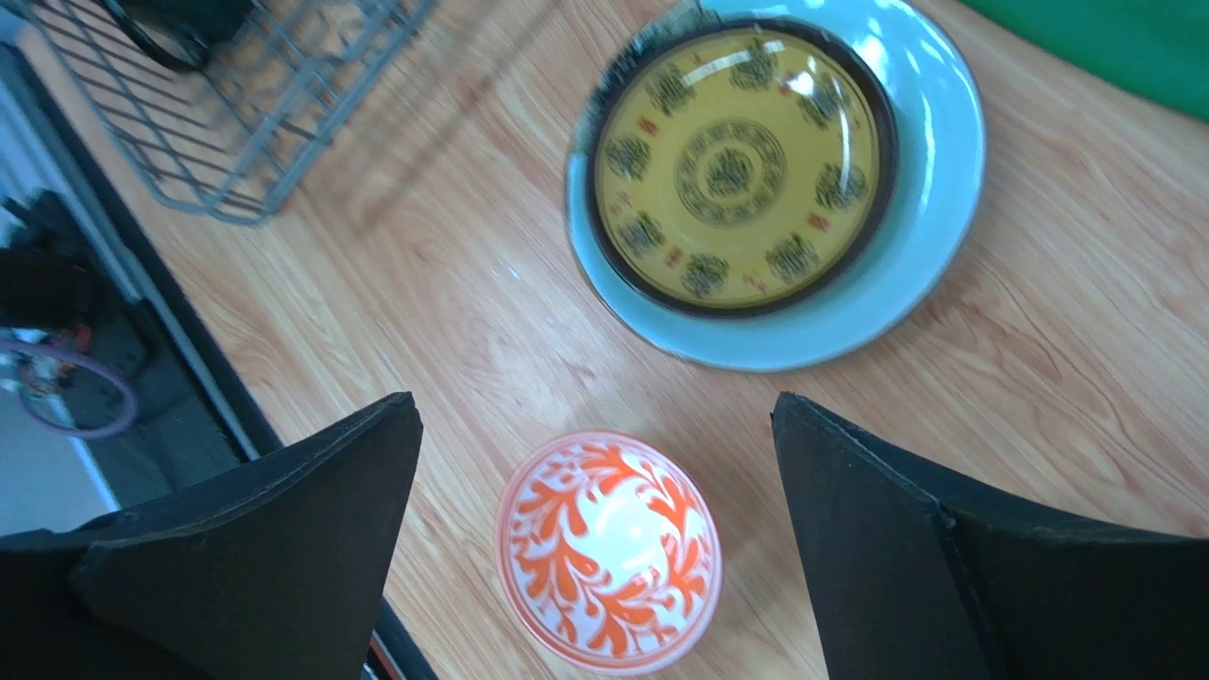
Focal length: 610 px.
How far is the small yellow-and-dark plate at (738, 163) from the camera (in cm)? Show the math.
True size ≈ 14.9 cm
Edges: (589, 167), (893, 167)
Apparent size = 893 - 589 = 304 px
Depth = focal length * true size / apparent size = 610 * 14.9 / 304 = 29.9 cm
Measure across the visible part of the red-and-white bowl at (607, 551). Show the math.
True size ≈ 11.6 cm
Edges: (521, 466), (697, 642)
Apparent size = sqrt((697 - 521)^2 + (642 - 466)^2) = 249 px
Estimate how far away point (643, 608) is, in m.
0.316
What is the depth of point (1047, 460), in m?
0.282
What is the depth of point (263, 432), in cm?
44.2
